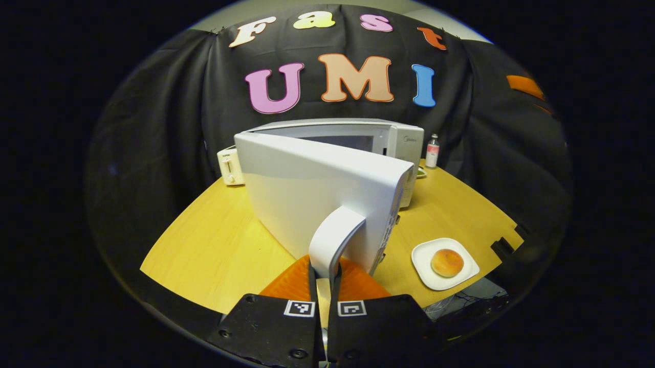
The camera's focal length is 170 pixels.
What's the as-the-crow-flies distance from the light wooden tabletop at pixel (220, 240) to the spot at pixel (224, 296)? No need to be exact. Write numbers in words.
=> seventeen centimetres
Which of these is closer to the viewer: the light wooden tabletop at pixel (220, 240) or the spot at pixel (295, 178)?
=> the spot at pixel (295, 178)
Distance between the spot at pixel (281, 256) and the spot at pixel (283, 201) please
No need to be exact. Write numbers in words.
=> seventeen centimetres
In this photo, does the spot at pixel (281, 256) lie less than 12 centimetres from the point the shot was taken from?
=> no
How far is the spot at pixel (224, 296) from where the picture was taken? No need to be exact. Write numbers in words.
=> eighteen centimetres
